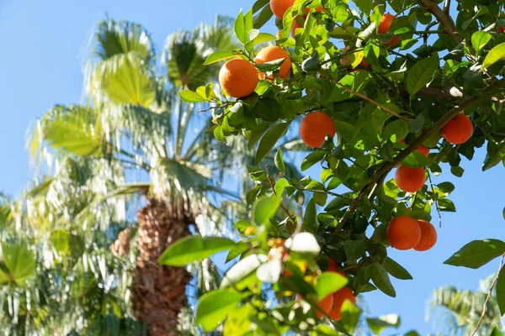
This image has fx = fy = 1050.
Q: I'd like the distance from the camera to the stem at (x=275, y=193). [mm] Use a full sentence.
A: The stem at (x=275, y=193) sits 1914 mm from the camera.
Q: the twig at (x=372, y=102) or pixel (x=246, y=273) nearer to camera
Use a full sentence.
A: Depth-wise, of the twig at (x=372, y=102) and pixel (x=246, y=273), the nearer is pixel (x=246, y=273).
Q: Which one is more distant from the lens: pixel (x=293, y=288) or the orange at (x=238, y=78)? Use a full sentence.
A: Comparing the orange at (x=238, y=78) and pixel (x=293, y=288), the more distant object is the orange at (x=238, y=78).
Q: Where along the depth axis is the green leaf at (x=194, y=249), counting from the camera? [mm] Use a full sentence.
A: The green leaf at (x=194, y=249) appears at a camera distance of 1379 mm.
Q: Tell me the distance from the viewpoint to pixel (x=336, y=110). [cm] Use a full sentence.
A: The distance between the lens and pixel (x=336, y=110) is 200.0 cm.
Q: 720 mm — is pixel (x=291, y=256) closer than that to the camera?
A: No
